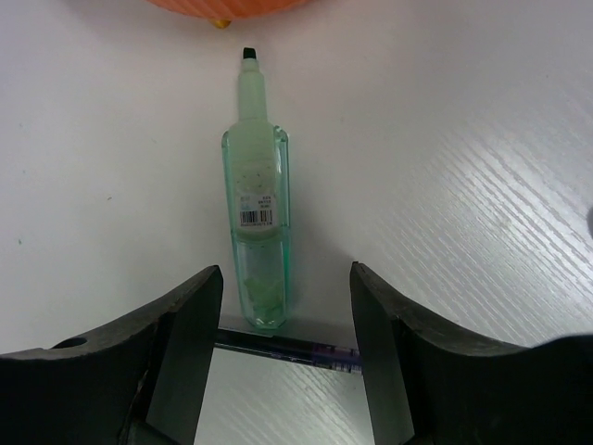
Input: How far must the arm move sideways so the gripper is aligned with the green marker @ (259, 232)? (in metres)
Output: Approximately 0.010 m to the left.
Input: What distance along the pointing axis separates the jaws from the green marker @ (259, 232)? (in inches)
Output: It's 0.4 in.
